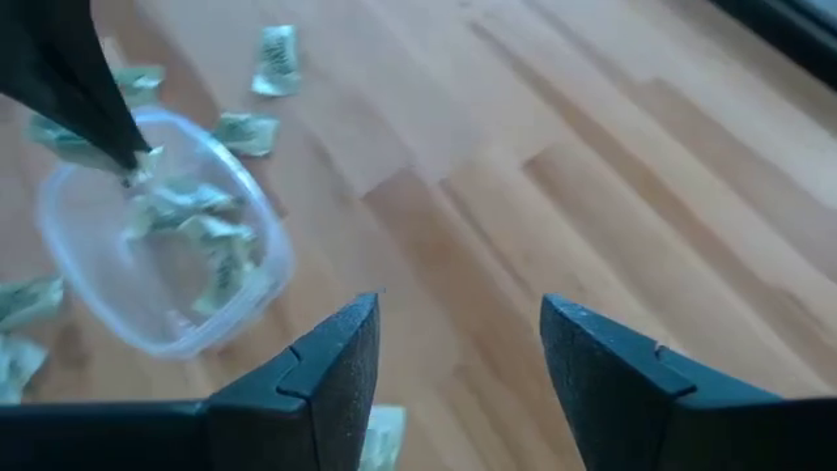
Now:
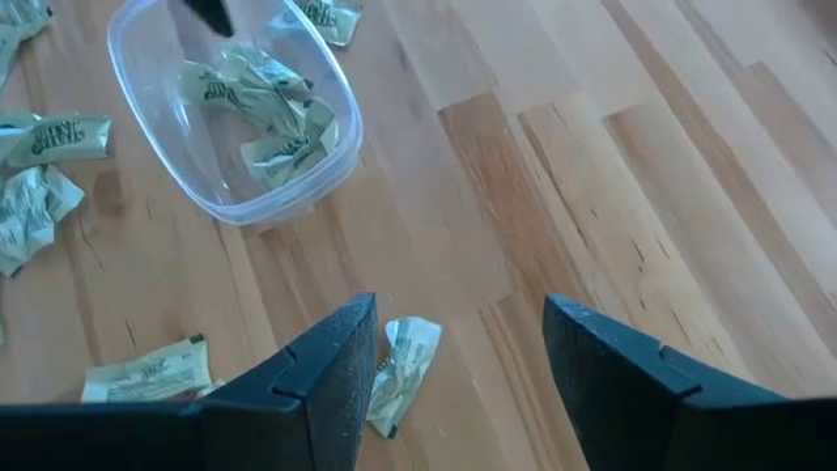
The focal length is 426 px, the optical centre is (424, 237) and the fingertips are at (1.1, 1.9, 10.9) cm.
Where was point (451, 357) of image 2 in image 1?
[419, 440]
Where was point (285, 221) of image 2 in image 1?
[239, 335]
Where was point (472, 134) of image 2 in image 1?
[398, 211]
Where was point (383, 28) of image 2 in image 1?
[300, 128]
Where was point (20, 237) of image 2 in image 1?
out of view
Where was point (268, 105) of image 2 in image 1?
[204, 229]
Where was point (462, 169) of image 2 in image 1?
[395, 248]
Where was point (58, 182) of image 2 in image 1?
[19, 348]
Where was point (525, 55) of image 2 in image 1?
[435, 123]
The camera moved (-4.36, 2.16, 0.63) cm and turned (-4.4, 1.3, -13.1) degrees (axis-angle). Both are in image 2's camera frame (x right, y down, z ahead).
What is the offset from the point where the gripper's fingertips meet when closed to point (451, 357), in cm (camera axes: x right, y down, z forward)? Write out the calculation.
In image 1: (419, 440)
Lens distortion: small
With the camera's turn undone = (419, 440) rotated by (4.4, -1.3, 13.1) degrees = (369, 395)
Disparity in x = 369 - 451 = -82 px
Pixels from centre = 369 - 424 = -55 px
Depth = (focal length * move right - pixels from centre * move ahead) / disparity = (426 * (-4.36) - (-55) * 0.63) / (-82) = (-1857.36 - (-34.65)) / (-82) = -1822.71 / (-82) = 22.2 cm
Right of the camera = (x - centre x) * depth / focal length = (451 - 424) * 22.2 / 426 = 1.4 cm
Down from the camera = (y - centre y) * depth / focal length = (357 - 237) * 22.2 / 426 = 6.3 cm
From the fingertips = (right, down, depth) - fingertips = (1.4, 6.3, 22.2) - (1.1, 1.9, 10.9) = (0.3, 4.4, 11.3) cm
Between the fingers? no
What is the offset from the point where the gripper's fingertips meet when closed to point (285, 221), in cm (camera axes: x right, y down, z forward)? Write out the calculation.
In image 1: (239, 335)
Lens distortion: small
With the camera's turn undone = (239, 335) rotated by (4.4, -1.3, 13.1) degrees = (216, 257)
Disparity in x = 216 - 285 = -69 px
Pixels from centre = 216 - 424 = -208 px
Depth = (focal length * move right - pixels from centre * move ahead) / disparity = (426 * (-4.36) - (-208) * 0.63) / (-69) = (-1857.36 - (-131.04)) / (-69) = -1726.32 / (-69) = 25.0 cm
Right of the camera = (x - centre x) * depth / focal length = (285 - 424) * 25.0 / 426 = -8.2 cm
Down from the camera = (y - centre y) * depth / focal length = (221 - 237) * 25.0 / 426 = -0.9 cm
From the fingertips = (right, down, depth) - fingertips = (-8.2, -0.9, 25.0) - (1.1, 1.9, 10.9) = (-9.3, -2.8, 14.1) cm
Between the fingers? no
